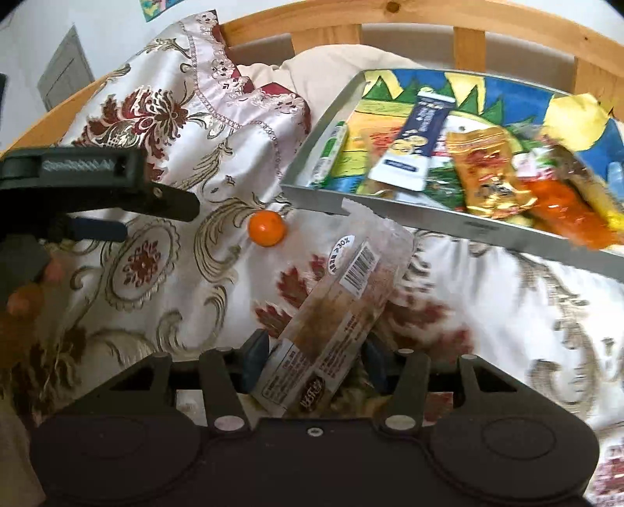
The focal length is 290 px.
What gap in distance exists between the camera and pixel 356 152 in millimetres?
304

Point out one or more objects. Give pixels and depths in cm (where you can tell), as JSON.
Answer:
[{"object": "cream pillow", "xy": [332, 62], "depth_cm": 34.6}, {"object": "green tube", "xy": [330, 152], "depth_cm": 26.4}, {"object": "clear snack packet", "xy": [343, 300]}, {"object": "tray", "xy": [390, 209], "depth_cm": 22.5}]

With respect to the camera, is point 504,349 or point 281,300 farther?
point 281,300

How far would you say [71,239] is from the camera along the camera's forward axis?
6.79 inches

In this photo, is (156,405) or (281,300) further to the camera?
(281,300)

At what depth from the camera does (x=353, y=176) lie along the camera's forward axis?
11.27 inches

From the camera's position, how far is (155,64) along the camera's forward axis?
0.949 ft

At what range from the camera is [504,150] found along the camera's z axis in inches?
7.98

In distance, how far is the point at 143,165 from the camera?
10.2cm

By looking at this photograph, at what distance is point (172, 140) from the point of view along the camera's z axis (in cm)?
31.9

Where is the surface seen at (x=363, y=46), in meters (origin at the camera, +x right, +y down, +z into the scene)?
(0.071, -0.331, 0.335)

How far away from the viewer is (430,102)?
0.272m

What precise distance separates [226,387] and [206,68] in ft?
1.518

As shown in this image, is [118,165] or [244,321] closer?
[118,165]

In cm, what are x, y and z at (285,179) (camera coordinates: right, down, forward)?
(-2.9, -8.8, 27.5)

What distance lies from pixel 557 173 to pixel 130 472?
1.020 ft

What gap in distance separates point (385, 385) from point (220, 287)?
0.570 ft

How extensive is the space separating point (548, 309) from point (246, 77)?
44.6cm
